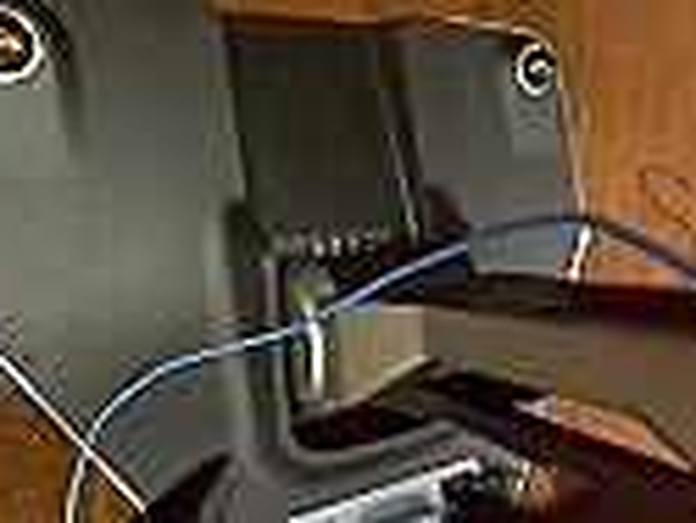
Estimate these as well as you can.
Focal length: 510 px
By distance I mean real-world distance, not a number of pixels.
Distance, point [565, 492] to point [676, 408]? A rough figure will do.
65 mm
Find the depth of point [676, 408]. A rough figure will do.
174 mm
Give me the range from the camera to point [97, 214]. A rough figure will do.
375 mm
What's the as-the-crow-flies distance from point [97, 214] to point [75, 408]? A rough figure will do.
146 mm
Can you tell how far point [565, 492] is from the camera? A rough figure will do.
215 mm
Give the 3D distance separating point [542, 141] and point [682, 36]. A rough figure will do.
845 mm
